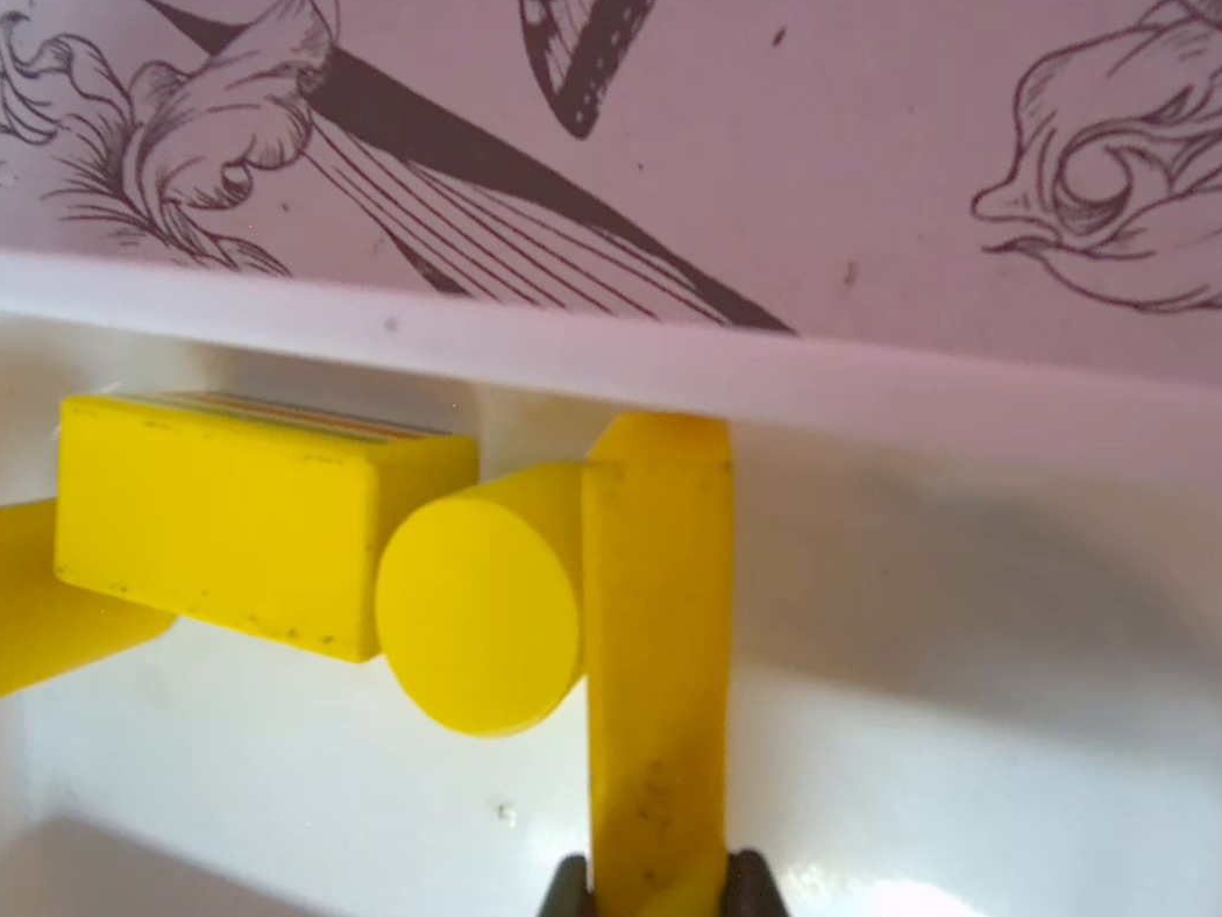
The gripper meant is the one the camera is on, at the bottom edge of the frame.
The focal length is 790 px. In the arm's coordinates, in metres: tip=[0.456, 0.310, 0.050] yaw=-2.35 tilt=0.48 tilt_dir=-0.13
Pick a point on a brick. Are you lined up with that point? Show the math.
Brick: at (237, 519)
Spot straight below the gripper: (660, 902)
Gap right in the image ≈ -0.064 m
Gap up in the image ≈ 0.039 m
Image right, in the arm's axes = (cos(yaw), sin(yaw)) = (cos(-2.35), sin(-2.35)) = (-0.703, -0.711)
Image up, in the arm's axes = (-sin(yaw), cos(yaw)) = (0.711, -0.703)
Move = gap right * image right + gap up * image up = -0.064 * (-0.703, -0.711) + 0.039 * (0.711, -0.703) = (0.073, 0.018) m
Goal = tip + move = (0.456, 0.310) + (0.073, 0.018) = (0.529, 0.328) m
Distance to move = sqrt(0.073^2 + 0.018^2) = 0.075 m
Lined up (within 0.02 m)? 0.075 >= 0.02, so no
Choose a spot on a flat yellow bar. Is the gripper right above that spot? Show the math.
Flat yellow bar: at (655, 641)
Spot straight below the gripper: (660, 902)
Gap right in the image ≈ 0.002 m
Gap up in the image ≈ 0.033 m
Image right, in the arm's axes = (cos(yaw), sin(yaw)) = (cos(-2.35), sin(-2.35)) = (-0.703, -0.711)
Image up, in the arm's axes = (-sin(yaw), cos(yaw)) = (0.711, -0.703)
Move = gap right * image right + gap up * image up = 0.002 * (-0.703, -0.711) + 0.033 * (0.711, -0.703) = (0.022, -0.025) m
Goal = tip + move = (0.456, 0.310) + (0.022, -0.025) = (0.478, 0.285) m
Distance to move = sqrt(0.022^2 + (-0.025)^2) = 0.033 m
Lined up (within 0.02 m)? 0.033 >= 0.02, so no
